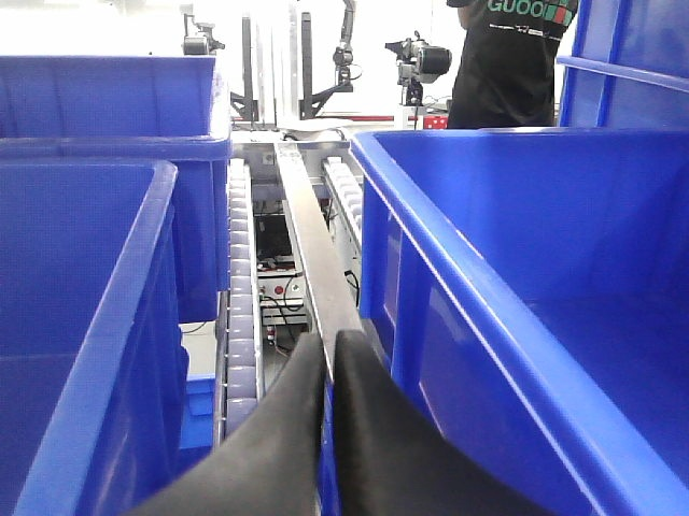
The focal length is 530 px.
Tell which is farther away: the roller track at (239, 280) or point (644, 70).
=> Point (644, 70)
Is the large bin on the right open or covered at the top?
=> Open at the top
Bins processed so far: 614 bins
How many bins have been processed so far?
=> A total of 614 bins have been processed so far.
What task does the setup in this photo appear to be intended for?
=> Handling or sorting bins on a conveyor
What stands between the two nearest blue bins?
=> A metal frame with a roller track
